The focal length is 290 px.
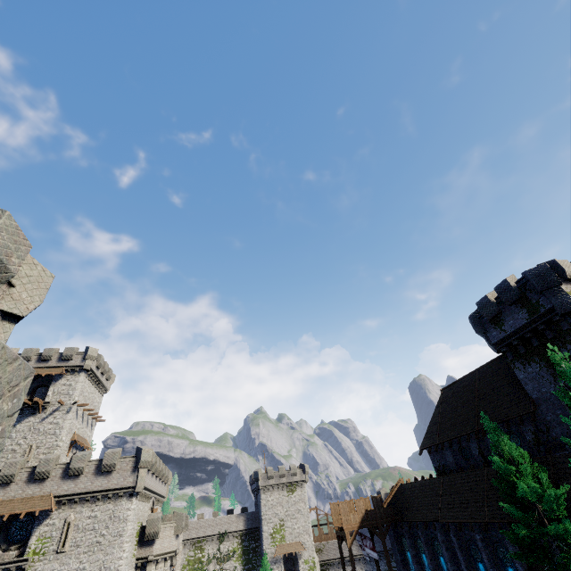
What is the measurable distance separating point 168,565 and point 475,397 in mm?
37414

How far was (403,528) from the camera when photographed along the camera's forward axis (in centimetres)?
3073

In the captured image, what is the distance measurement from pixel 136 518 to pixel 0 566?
10.5 metres

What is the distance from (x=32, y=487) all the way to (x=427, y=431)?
41.9 meters

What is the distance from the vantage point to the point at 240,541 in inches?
2173

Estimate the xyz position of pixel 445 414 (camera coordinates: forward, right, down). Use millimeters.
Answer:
(31328, 17573, 14147)

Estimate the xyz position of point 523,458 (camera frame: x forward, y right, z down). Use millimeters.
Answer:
(17078, 14223, 10327)

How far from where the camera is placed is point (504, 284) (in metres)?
22.9

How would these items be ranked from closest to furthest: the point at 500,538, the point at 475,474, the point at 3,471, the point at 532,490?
the point at 532,490 → the point at 500,538 → the point at 475,474 → the point at 3,471

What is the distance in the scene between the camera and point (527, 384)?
2211 cm

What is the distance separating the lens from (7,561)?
2489 cm

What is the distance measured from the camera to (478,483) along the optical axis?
933 inches

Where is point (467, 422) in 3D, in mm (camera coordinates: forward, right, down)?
(27328, 17464, 13109)

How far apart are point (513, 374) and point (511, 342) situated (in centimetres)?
393

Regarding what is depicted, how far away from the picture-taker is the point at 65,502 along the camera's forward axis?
92.5 ft

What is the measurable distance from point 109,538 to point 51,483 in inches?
319

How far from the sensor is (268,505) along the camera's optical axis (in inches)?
2247

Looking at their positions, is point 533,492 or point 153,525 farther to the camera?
point 153,525

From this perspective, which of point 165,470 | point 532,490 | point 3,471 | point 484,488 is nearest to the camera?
point 532,490

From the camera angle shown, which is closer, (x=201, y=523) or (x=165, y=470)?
(x=165, y=470)

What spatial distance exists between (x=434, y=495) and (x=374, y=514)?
23.5 feet

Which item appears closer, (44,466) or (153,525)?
(44,466)

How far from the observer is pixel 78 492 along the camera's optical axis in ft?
94.0
